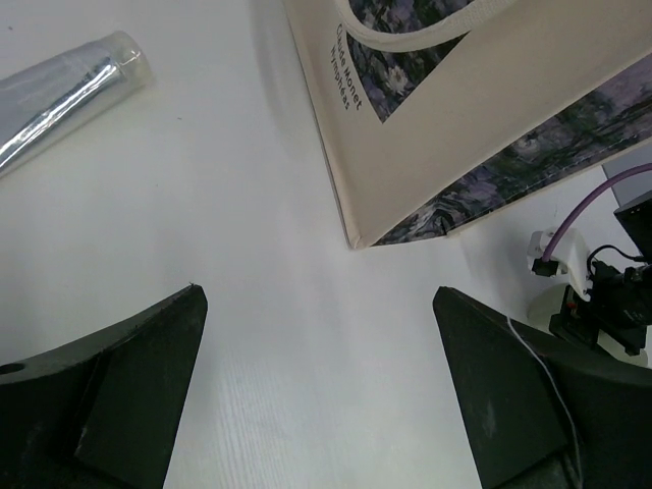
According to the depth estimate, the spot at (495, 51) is 27 cm from the camera.
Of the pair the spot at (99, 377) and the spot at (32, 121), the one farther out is the spot at (32, 121).
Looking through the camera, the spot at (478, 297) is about 48 cm away.
